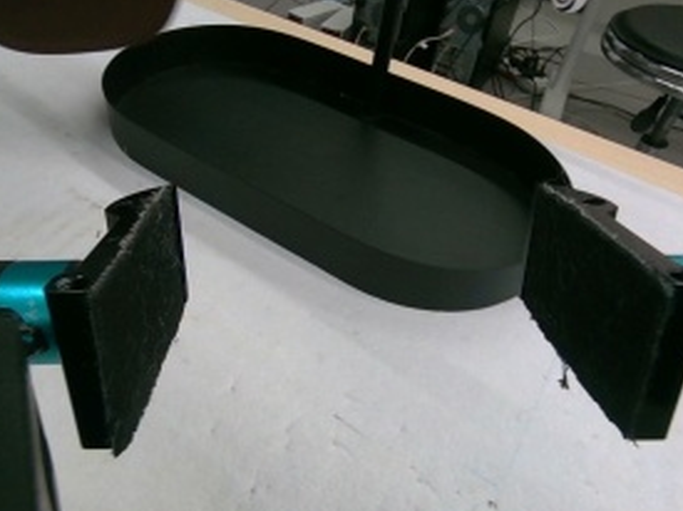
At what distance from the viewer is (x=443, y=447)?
0.685 ft

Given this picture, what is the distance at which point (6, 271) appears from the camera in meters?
0.085

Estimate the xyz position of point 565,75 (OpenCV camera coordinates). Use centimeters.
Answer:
(66.3, -53.6, 163.8)

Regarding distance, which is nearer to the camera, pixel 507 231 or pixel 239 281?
pixel 239 281

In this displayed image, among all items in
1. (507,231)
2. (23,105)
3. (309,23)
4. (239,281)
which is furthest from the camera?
(309,23)

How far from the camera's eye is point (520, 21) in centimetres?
187.3

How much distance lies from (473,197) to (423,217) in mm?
39

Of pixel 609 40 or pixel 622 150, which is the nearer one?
pixel 622 150

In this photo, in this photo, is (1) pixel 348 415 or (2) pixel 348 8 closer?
(1) pixel 348 415

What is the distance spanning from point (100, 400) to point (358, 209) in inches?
9.35

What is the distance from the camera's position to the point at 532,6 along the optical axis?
2.196 metres

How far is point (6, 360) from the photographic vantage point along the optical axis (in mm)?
64

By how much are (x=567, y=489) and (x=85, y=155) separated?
0.976 ft

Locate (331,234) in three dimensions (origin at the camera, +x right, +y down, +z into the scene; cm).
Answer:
(-0.5, -1.0, 24.9)

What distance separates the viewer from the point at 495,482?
0.201m

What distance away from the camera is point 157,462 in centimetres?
19.0

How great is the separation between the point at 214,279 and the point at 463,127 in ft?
0.623

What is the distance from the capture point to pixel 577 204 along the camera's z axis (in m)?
0.100

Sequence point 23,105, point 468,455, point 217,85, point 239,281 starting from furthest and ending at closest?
1. point 217,85
2. point 23,105
3. point 239,281
4. point 468,455

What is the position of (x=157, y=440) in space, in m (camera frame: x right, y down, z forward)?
(-0.068, 0.069, 0.196)

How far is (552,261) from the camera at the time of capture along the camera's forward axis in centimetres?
10.6

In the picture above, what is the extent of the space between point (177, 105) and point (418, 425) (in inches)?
10.35

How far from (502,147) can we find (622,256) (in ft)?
0.867
